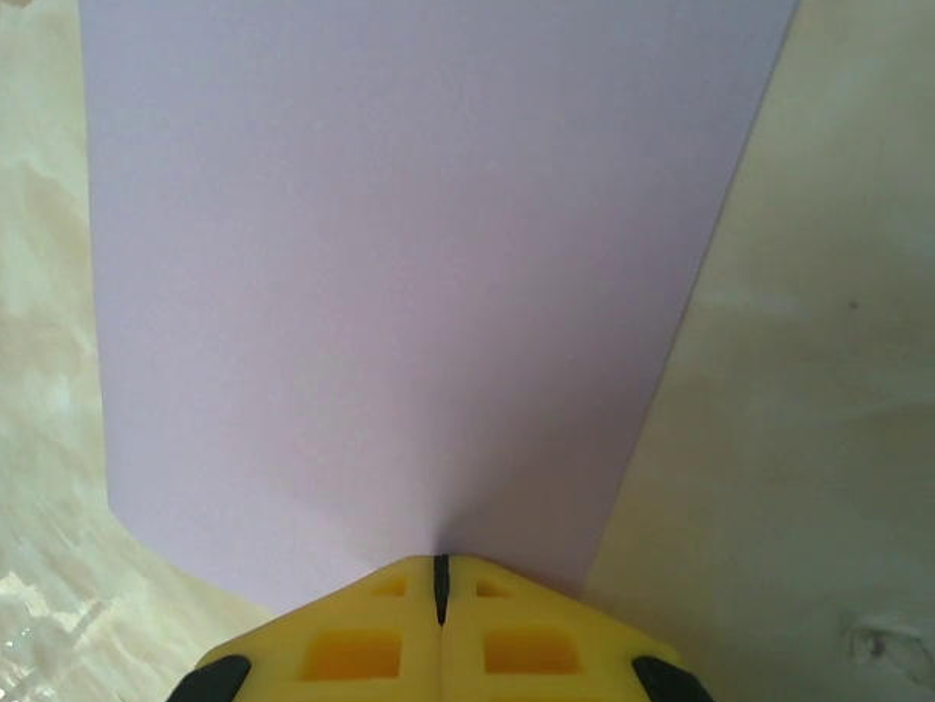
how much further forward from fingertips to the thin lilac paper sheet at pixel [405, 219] About 1.1 cm.
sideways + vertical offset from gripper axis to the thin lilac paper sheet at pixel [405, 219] 0.5 cm to the left; 5.5 cm up.
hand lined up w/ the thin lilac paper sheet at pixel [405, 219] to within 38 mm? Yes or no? No
